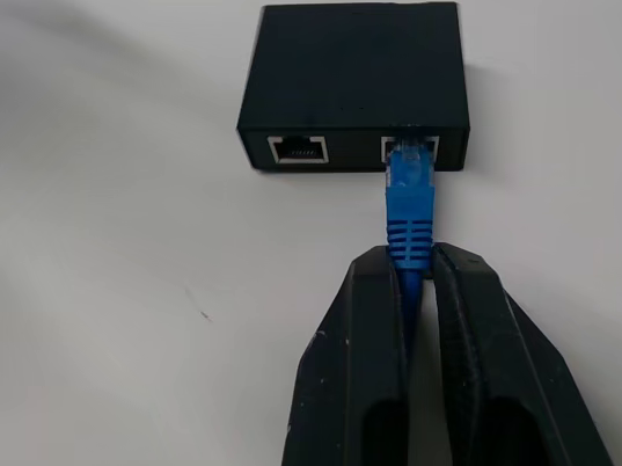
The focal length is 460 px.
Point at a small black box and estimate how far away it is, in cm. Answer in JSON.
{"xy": [349, 79], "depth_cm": 11.5}
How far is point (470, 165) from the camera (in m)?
0.126
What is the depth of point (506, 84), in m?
0.141
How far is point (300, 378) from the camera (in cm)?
6.4
